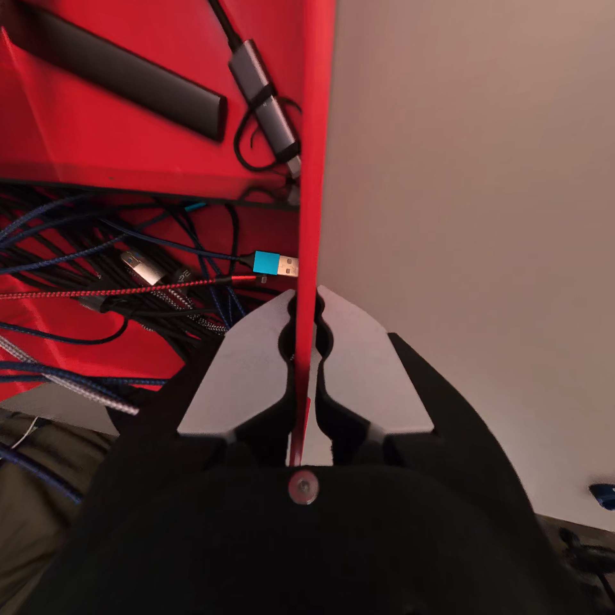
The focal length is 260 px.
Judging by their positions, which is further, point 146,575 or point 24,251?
point 24,251

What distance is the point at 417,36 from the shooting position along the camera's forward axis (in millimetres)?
115

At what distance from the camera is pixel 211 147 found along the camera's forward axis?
0.148m

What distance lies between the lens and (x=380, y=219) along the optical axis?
0.510ft

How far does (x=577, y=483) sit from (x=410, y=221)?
299 millimetres

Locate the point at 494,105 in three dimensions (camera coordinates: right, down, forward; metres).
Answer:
(0.087, -0.094, 0.121)

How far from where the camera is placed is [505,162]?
0.130m

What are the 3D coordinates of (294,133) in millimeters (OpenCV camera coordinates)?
(-7, -88, 131)

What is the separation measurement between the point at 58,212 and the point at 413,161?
0.691 feet

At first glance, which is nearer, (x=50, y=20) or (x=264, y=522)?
(x=264, y=522)

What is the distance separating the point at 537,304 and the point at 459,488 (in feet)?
0.523

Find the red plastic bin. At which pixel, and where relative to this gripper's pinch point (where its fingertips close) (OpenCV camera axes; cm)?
(311,199), offset (0.2, -2.3, -7.4)

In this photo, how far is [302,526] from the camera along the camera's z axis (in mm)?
45

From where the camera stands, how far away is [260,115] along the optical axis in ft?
0.426

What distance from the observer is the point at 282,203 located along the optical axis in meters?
0.097

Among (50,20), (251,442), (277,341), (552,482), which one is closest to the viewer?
(251,442)

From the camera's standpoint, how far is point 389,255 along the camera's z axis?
0.164 m

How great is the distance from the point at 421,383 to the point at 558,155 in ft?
0.452
